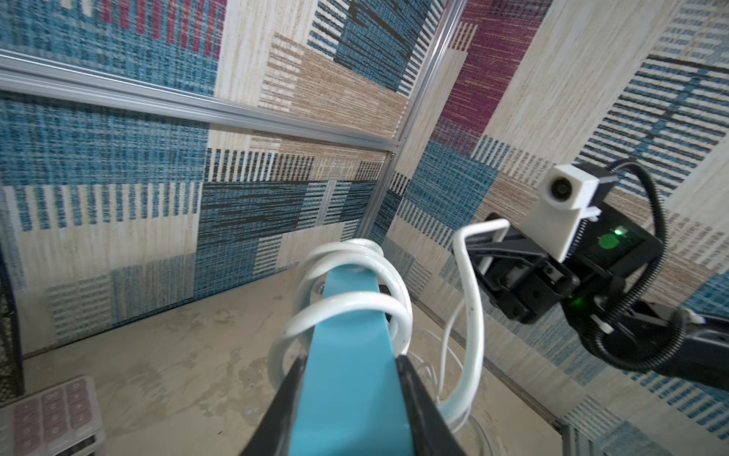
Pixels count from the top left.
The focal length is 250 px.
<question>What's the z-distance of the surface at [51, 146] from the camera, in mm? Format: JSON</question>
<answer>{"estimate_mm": 279}</answer>
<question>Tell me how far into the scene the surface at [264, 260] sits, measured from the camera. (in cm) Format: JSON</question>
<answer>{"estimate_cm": 64.9}</answer>
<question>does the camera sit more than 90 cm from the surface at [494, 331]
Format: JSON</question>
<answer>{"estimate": false}</answer>
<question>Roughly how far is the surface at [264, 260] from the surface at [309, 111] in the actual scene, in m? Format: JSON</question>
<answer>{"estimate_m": 0.355}</answer>
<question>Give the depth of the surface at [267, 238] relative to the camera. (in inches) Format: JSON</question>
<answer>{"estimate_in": 24.4}</answer>
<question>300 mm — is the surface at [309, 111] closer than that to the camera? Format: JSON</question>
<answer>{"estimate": false}</answer>
